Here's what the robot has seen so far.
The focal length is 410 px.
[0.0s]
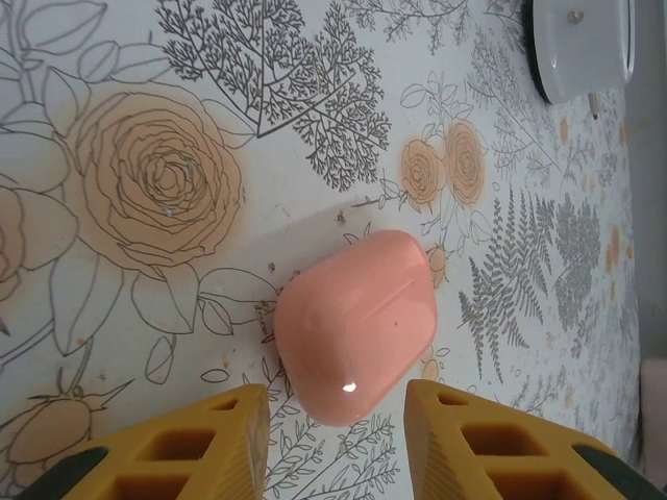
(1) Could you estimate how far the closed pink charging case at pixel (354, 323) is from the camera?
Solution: 10.5 centimetres
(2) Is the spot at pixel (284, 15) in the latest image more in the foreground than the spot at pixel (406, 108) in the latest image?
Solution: yes
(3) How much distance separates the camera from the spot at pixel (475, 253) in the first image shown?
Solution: 20.2 centimetres
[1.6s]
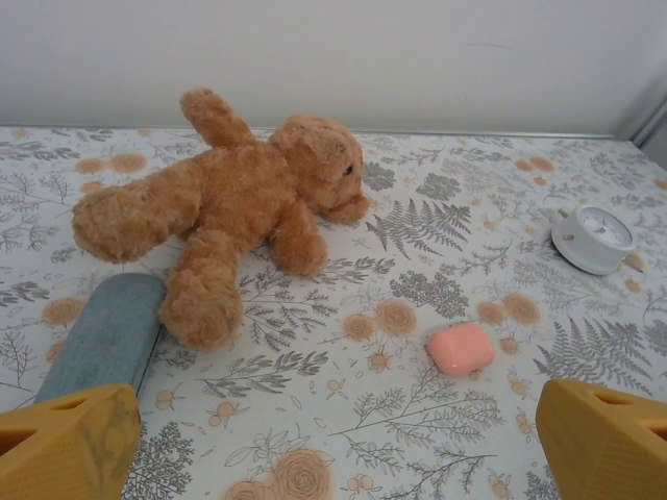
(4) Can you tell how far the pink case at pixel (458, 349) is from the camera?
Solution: 37.1 centimetres
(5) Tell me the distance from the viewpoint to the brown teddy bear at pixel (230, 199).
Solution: 38.1 centimetres
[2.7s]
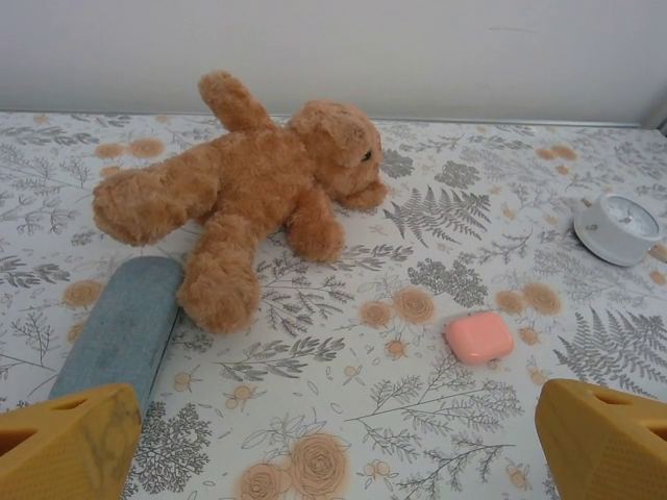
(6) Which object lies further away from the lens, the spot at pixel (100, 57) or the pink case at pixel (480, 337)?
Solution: the spot at pixel (100, 57)
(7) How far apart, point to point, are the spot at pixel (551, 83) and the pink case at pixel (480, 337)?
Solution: 56.2 centimetres
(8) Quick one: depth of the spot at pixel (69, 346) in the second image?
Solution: 29.7 centimetres
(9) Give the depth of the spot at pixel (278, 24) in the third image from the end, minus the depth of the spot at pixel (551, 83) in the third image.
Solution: -59.1 centimetres
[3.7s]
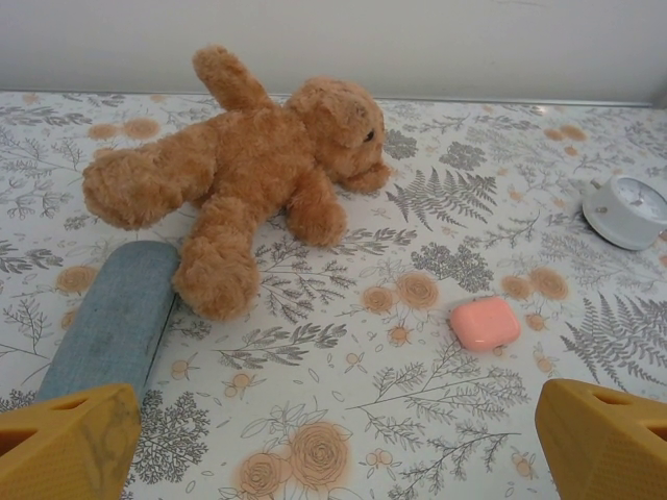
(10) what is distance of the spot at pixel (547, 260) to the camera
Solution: 44.6 centimetres
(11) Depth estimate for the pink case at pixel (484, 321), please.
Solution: 35.7 centimetres
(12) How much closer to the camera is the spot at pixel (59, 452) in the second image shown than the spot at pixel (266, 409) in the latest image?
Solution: 23.3 centimetres
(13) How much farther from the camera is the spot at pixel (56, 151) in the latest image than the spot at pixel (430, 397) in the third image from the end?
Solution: 7.7 centimetres
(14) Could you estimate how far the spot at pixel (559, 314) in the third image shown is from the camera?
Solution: 42.6 centimetres
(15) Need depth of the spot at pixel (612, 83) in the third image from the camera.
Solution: 73.2 centimetres
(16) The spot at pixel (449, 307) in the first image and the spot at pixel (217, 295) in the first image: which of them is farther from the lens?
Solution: the spot at pixel (449, 307) in the first image
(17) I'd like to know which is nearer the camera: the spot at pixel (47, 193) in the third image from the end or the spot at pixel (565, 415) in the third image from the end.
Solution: the spot at pixel (565, 415) in the third image from the end
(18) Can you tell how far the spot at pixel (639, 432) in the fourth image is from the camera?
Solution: 6.6 centimetres
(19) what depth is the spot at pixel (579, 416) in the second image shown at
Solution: 7.9 centimetres
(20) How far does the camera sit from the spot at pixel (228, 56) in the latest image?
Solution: 36.7 centimetres
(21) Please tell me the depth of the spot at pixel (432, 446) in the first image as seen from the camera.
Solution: 7.0 centimetres
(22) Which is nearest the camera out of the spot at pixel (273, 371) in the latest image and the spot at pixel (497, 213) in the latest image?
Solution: the spot at pixel (273, 371) in the latest image
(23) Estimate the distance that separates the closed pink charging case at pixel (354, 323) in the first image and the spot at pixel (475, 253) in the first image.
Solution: 11.8 centimetres
